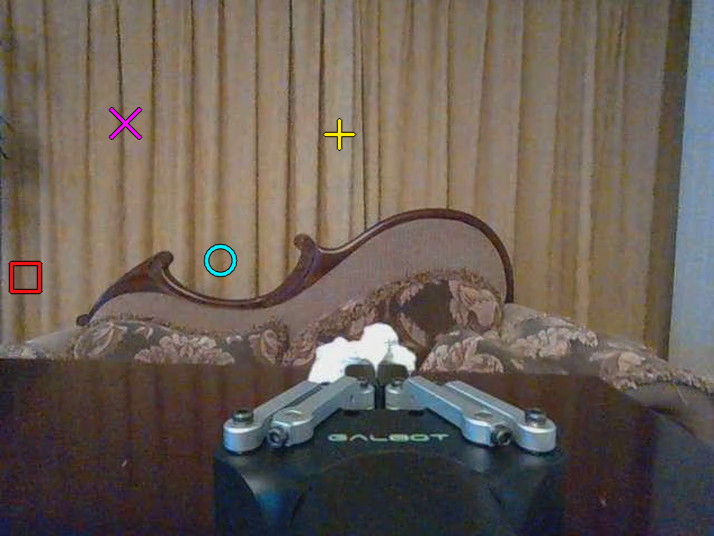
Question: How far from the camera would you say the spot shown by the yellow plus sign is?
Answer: 2.11 meters

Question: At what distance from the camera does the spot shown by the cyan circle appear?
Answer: 2.22 meters

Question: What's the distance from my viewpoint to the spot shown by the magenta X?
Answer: 2.18 meters

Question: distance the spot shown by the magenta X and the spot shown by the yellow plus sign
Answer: 1.09 meters

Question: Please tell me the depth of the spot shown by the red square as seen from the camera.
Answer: 2.24 meters

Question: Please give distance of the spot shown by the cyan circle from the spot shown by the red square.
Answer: 1.03 meters

